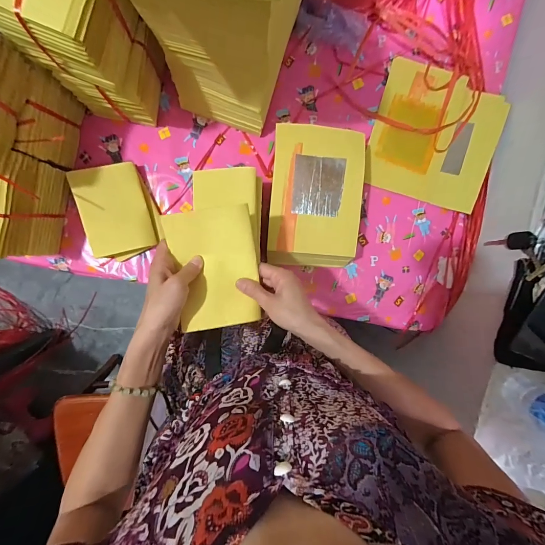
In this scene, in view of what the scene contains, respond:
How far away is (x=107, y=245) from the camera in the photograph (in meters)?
0.548

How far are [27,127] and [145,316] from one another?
354 millimetres

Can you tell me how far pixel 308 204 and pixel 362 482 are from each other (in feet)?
1.377

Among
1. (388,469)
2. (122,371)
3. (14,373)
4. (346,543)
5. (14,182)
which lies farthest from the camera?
(14,373)

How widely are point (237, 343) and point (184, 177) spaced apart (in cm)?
35.2

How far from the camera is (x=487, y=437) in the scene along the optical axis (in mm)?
533

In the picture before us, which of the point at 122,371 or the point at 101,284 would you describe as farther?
the point at 101,284

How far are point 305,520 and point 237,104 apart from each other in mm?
562

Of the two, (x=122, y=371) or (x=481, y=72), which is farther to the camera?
(x=481, y=72)

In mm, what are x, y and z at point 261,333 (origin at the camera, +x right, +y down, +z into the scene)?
(-17, 92, 450)

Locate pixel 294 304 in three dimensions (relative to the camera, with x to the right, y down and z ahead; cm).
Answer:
(2.9, 4.1, 38.1)

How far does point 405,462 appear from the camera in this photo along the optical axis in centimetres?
21.6

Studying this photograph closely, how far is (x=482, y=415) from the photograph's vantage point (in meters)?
0.538

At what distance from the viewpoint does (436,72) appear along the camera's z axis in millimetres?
600

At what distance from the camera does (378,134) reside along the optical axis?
609mm

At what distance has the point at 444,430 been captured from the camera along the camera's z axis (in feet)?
1.184

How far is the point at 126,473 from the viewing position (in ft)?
1.134

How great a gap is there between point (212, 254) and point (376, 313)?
40.1 centimetres

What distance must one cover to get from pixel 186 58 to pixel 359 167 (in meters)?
0.322

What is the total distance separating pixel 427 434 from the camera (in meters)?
0.360

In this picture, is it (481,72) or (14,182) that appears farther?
(481,72)

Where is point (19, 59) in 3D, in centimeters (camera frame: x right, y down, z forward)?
(-33.9, -28.5, 39.7)

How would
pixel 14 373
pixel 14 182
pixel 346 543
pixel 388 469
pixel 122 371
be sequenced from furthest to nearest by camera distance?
pixel 14 373
pixel 14 182
pixel 122 371
pixel 388 469
pixel 346 543
